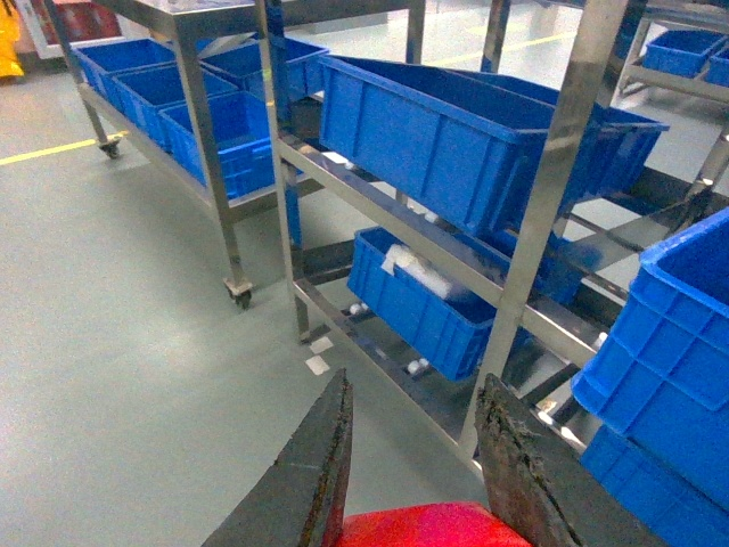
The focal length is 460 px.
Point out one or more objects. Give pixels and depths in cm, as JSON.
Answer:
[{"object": "red block", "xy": [427, 528], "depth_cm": 7.7}, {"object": "shelf", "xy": [547, 194], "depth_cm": 52.2}]

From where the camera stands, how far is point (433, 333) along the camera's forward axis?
1.021 metres

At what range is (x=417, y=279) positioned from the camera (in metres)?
1.028

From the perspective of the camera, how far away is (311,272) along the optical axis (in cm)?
129.0

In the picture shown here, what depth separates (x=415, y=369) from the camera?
3.421 feet

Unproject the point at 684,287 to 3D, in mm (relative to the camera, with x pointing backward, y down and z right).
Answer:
(-347, 4, 240)

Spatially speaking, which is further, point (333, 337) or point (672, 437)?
point (333, 337)

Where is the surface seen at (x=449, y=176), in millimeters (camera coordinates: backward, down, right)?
(-717, -168, 122)

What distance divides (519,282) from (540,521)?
561mm

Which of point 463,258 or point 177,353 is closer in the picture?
point 463,258

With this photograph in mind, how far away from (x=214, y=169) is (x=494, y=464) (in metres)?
1.254

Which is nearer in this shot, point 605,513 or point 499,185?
point 605,513

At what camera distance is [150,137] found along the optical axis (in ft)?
5.463

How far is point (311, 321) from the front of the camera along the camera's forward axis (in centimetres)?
149.8

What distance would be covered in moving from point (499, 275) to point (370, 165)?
34.5 cm

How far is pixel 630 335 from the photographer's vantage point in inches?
15.68

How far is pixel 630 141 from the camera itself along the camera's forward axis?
968mm

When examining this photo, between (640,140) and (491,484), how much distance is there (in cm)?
113.4
